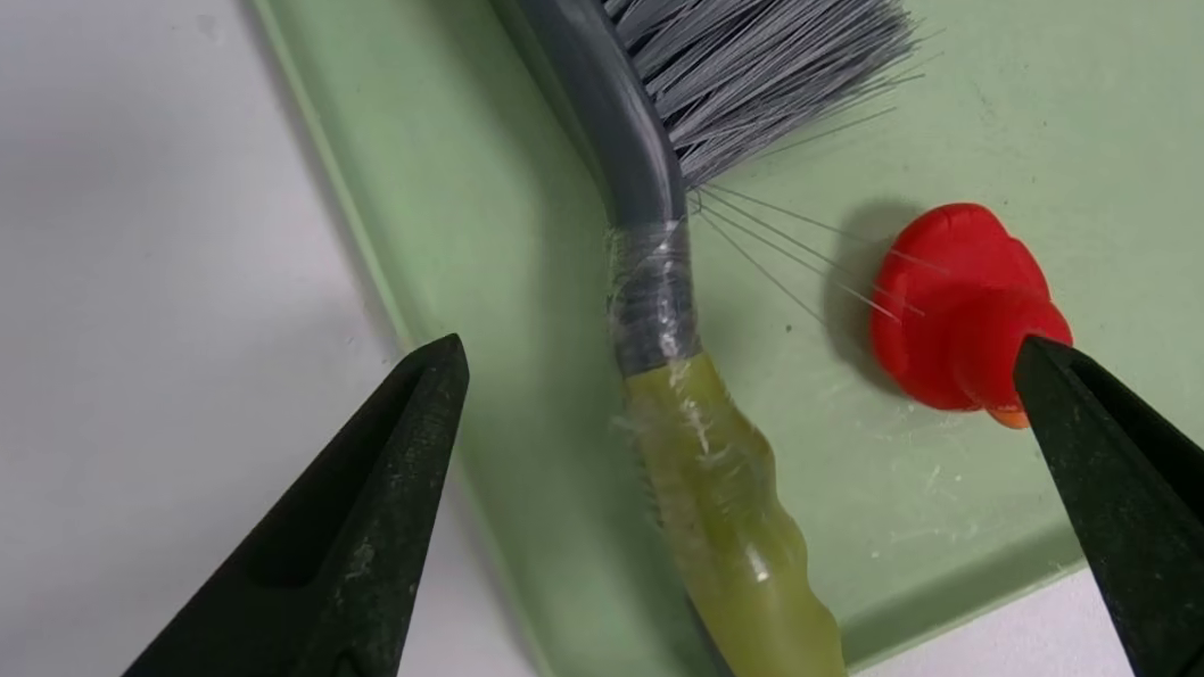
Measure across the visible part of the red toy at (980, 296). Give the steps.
Physical size ≈ 4.5 cm
Opposite edges: (921, 402), (1014, 237)
Size in pixels = √((1014 - 921)² + (402 - 237)²) = 189 px
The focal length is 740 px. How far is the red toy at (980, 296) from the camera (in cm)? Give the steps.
Depth = focal length × physical size / size in pixels = 740 × 4.5 / 189 = 17.6 cm
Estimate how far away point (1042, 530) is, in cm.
20.1
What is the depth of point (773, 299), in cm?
18.8
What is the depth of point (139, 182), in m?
0.167
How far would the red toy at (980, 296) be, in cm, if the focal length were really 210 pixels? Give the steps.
Depth = focal length × physical size / size in pixels = 210 × 4.5 / 189 = 5.0 cm
